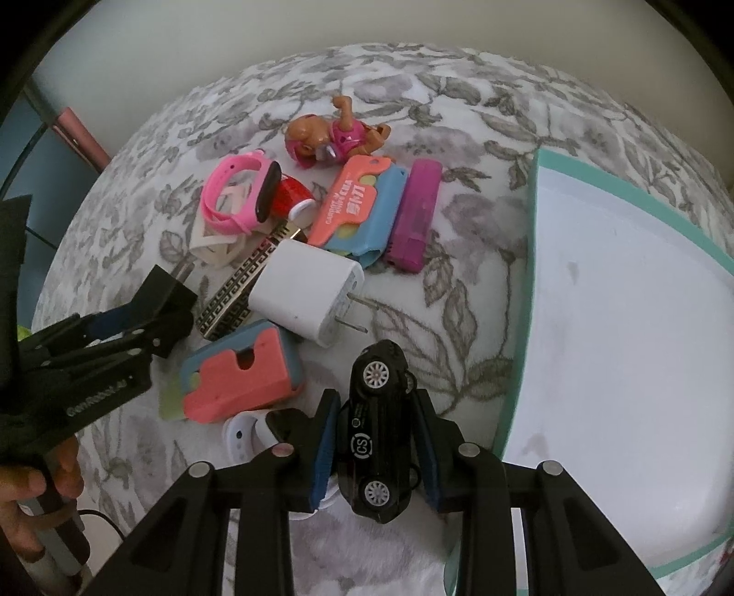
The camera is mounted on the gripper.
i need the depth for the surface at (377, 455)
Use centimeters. 9.1
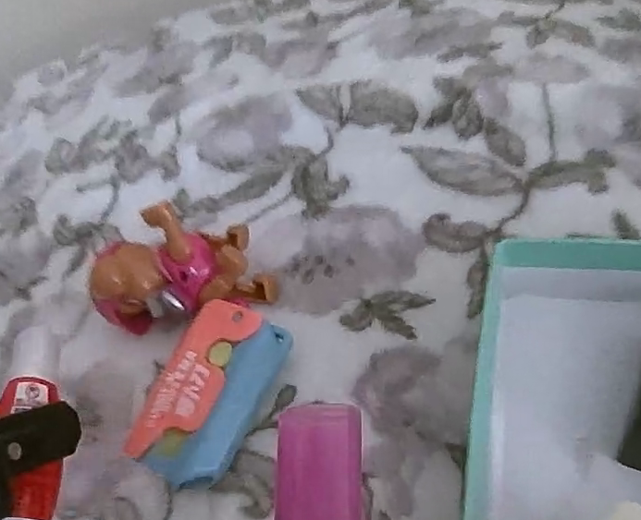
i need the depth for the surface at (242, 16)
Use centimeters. 42.6
